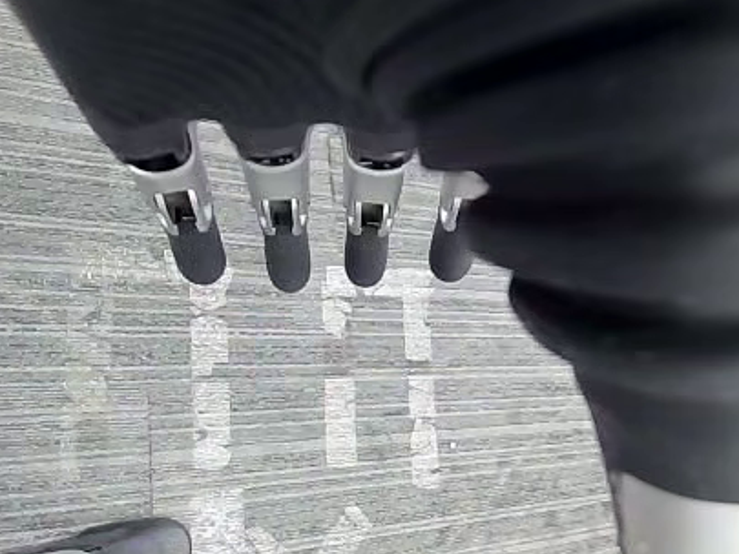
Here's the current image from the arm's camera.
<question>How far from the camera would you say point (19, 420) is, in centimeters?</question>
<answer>~54.0 cm</answer>
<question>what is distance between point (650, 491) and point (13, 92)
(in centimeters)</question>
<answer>~70.0 cm</answer>
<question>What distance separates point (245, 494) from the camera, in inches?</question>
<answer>~23.0 in</answer>
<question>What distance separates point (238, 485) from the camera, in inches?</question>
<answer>~23.0 in</answer>
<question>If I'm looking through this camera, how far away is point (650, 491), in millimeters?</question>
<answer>~67 mm</answer>
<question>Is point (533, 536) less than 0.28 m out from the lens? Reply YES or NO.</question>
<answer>NO</answer>
